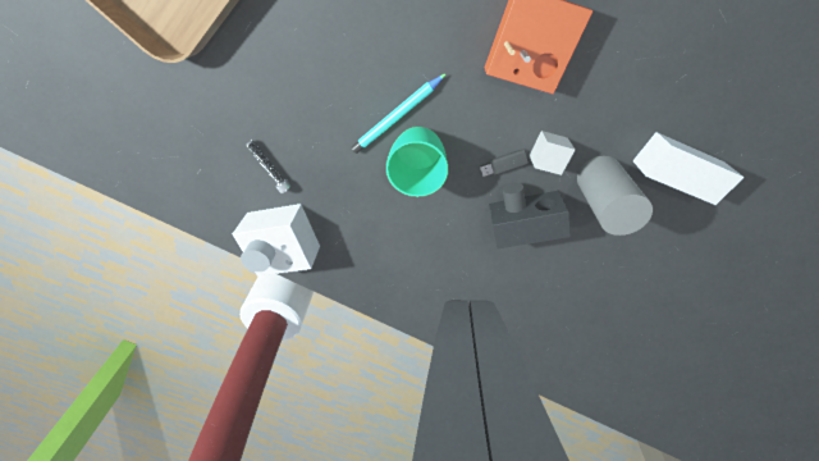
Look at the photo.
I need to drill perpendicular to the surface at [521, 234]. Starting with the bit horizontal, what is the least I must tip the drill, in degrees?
about 90°
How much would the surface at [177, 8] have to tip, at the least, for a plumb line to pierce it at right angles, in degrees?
about 0°
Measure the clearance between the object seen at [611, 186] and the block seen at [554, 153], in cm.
about 2.9 centimetres
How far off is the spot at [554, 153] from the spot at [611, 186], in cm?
about 6.1 centimetres
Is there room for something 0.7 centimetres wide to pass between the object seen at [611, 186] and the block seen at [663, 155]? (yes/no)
yes
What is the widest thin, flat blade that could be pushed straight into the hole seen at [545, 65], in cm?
about 2.2 centimetres
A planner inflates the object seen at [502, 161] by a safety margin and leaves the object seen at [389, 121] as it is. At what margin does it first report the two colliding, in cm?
about 9.6 centimetres
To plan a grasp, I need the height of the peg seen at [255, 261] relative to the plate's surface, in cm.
about 2.0 centimetres
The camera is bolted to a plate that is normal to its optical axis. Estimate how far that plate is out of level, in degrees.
about 36°
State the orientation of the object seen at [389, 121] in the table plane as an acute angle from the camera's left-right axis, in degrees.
about 41°
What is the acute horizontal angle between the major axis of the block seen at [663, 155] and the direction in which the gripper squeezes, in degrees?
about 20°
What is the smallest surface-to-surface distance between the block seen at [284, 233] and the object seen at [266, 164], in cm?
about 2.5 centimetres
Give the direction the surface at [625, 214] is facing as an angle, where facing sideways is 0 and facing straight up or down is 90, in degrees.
about 90°
